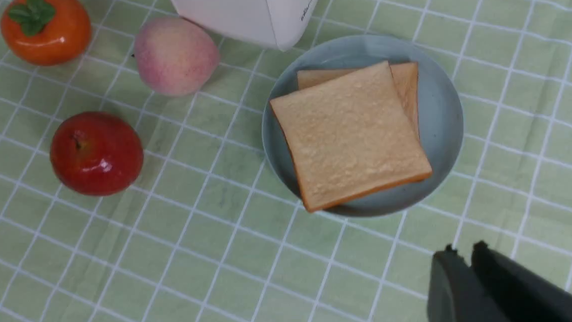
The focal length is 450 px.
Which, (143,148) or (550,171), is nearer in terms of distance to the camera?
(550,171)

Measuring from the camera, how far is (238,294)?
1.368 ft

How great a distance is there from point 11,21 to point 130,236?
258 millimetres

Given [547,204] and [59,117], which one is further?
[59,117]

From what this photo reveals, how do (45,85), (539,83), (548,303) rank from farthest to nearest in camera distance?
1. (45,85)
2. (539,83)
3. (548,303)

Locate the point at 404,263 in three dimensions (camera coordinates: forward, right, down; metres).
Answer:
(0.403, 0.106, 0.092)

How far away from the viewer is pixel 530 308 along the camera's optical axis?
8.2 cm

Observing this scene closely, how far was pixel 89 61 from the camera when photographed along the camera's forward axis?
0.522m

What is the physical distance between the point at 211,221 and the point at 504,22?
34.8cm

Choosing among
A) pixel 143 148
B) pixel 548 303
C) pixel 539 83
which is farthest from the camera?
pixel 143 148

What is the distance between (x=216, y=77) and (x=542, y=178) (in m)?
0.331

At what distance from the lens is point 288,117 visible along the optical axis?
422 mm

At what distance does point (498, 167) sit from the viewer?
41.6 cm

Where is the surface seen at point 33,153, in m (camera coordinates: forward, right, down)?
(0.497, -0.274, -0.008)

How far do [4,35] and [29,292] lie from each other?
0.877ft

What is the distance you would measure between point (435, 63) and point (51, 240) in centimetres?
41.8

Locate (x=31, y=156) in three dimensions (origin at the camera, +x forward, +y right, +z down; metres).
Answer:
(0.496, -0.276, -0.004)

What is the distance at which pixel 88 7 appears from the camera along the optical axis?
0.546m

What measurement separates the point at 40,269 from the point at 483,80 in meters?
0.473

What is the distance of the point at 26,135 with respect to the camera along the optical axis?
19.93 inches

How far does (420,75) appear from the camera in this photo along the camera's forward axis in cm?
44.8

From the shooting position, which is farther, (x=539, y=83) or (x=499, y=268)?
(x=539, y=83)

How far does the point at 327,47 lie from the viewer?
45.8cm
